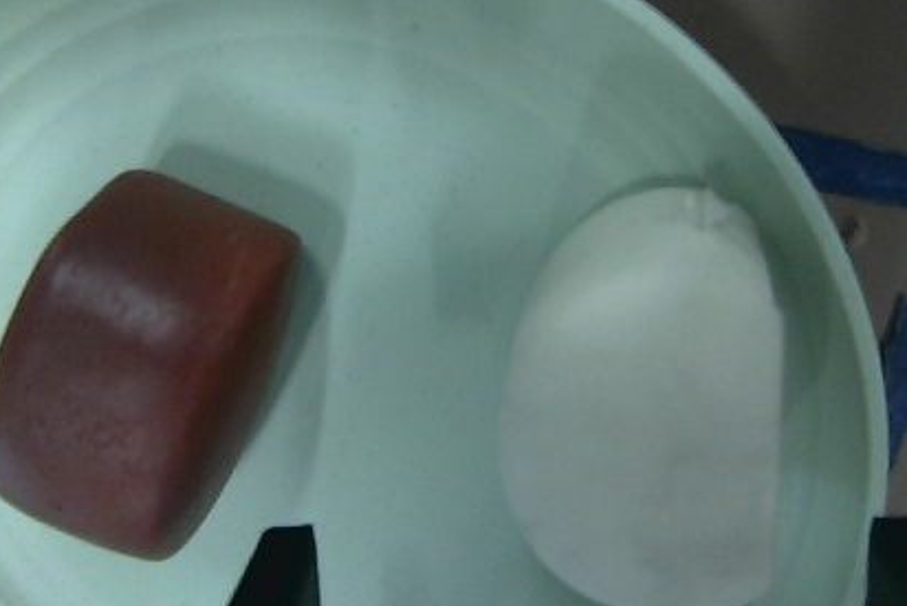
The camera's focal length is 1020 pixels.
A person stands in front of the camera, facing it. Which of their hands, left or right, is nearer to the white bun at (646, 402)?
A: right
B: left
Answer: B
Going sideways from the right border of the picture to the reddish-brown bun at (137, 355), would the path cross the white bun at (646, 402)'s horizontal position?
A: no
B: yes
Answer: B
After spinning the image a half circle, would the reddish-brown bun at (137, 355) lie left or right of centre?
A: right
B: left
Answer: A
